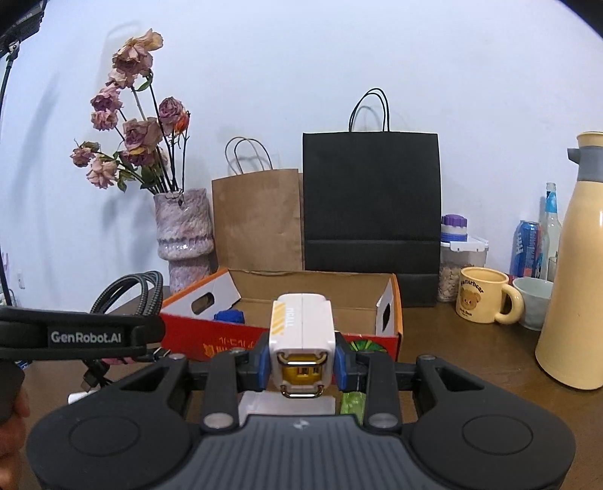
(1) Tell me the distance from the viewpoint to the white charger block near <302, 324>. Measure in mm.
Solution: 132mm.
(2) Please estimate how far the white charger block near <302, 324> lies from the surface at <278, 190>. Measure in mm.
Solution: 471mm.
(3) i need the depth for the surface at <167, 254>
Measure in mm.
Solution: 562mm.
(4) Find the real distance, not the image one, between the surface at <158, 79> and the surface at <167, 254>. Measure in mm.
Solution: 520mm.
